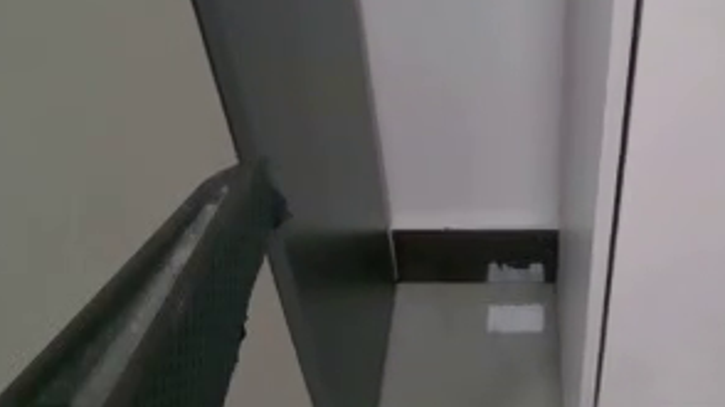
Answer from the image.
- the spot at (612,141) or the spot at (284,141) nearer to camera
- the spot at (612,141)
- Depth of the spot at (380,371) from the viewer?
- 26.9 inches
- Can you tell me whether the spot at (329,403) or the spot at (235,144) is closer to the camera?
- the spot at (235,144)
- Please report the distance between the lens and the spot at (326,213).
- 20.2 inches
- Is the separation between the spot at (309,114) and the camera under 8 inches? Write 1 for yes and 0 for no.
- 0
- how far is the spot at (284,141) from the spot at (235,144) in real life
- 1.8 inches
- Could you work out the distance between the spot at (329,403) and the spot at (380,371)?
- 6.6 inches
